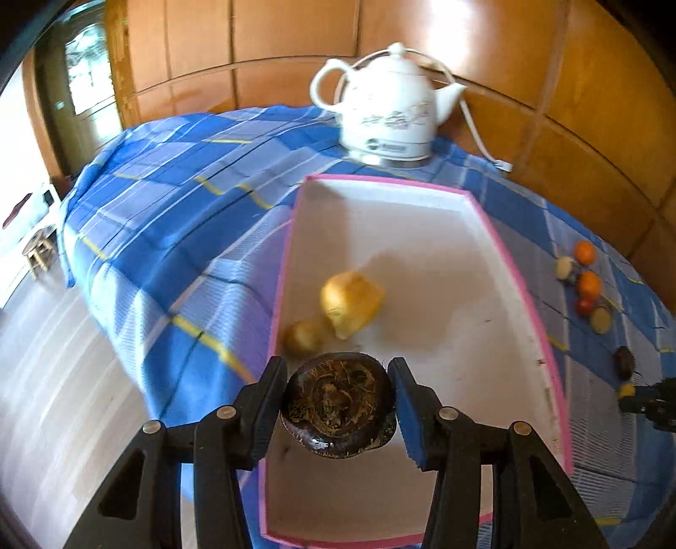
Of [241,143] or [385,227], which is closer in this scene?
[385,227]

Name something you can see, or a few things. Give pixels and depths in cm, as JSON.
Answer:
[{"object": "white kettle", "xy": [389, 110], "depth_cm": 27.2}, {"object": "small tan fruit", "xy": [302, 338], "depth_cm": 14.5}, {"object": "dark brown round fruit", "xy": [338, 408], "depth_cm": 8.9}, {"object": "pink-rimmed white tray", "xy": [520, 292], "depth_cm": 17.0}, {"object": "yellow fruit wedge", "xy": [353, 302], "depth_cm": 15.4}]

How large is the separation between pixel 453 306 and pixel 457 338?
0.094 ft

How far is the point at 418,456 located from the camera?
6.2 cm

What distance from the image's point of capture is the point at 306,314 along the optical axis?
178mm

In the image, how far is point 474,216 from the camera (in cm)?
23.9

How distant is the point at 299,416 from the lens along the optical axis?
3.55 inches

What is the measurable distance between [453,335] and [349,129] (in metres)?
0.316

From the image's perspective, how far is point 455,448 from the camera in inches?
2.19

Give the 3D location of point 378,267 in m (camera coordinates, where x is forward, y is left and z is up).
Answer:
(0.209, -0.034, 0.023)

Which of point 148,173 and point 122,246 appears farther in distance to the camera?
point 148,173

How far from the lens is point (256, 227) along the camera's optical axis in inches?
9.40

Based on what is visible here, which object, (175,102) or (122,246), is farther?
(175,102)

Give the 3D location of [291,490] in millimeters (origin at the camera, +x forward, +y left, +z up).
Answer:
(110, 24, -105)

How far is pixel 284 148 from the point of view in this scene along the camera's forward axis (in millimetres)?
345

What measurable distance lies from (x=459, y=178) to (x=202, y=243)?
0.364 m

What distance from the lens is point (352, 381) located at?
0.095 metres

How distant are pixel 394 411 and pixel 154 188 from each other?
1.398ft
